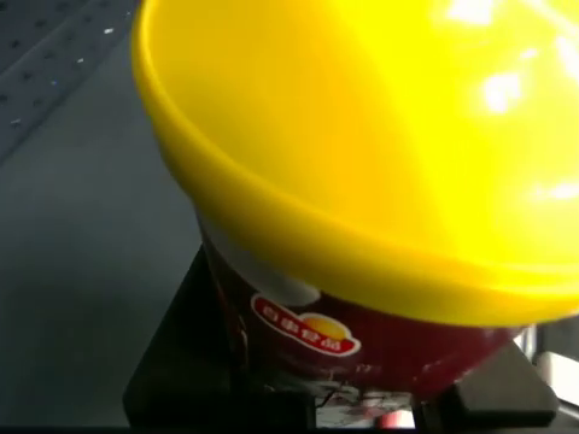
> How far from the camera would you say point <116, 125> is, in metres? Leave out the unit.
0.318
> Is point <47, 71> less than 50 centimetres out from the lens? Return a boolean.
true
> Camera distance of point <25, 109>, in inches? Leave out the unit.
11.2
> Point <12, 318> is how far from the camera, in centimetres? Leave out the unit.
22.5
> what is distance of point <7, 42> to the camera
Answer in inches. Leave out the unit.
9.9
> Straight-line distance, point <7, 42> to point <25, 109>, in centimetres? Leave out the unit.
4.8
